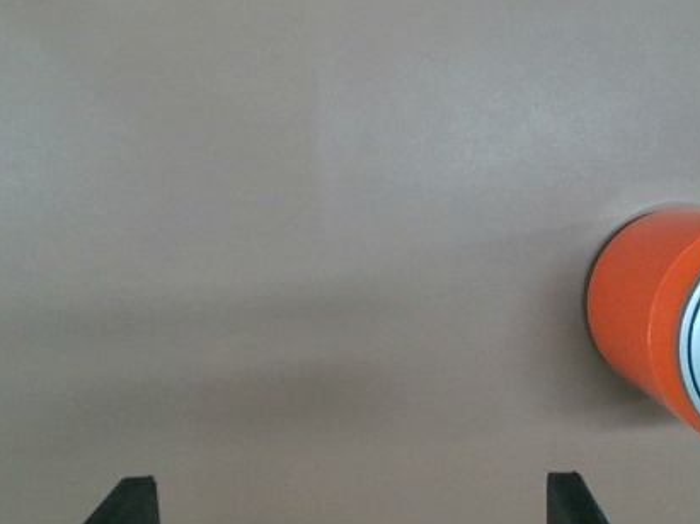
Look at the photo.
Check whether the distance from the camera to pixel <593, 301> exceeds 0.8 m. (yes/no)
no

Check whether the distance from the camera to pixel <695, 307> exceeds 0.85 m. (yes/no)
no

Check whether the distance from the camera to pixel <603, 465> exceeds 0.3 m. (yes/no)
yes

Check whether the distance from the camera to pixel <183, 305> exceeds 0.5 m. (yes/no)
yes

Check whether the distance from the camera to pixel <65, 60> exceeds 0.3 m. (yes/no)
yes

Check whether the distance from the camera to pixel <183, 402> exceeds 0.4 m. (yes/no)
yes

